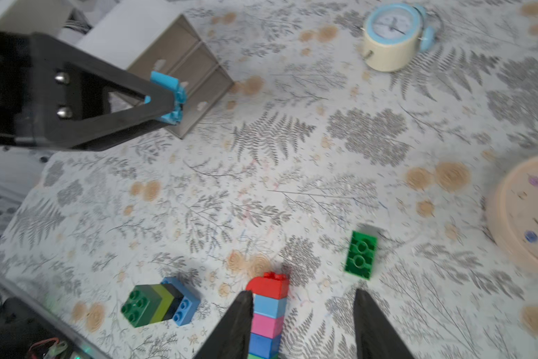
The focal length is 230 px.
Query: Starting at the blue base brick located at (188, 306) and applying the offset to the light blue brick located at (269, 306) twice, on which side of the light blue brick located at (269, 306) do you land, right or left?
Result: Right
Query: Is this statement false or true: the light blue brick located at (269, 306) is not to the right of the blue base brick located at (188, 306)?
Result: False
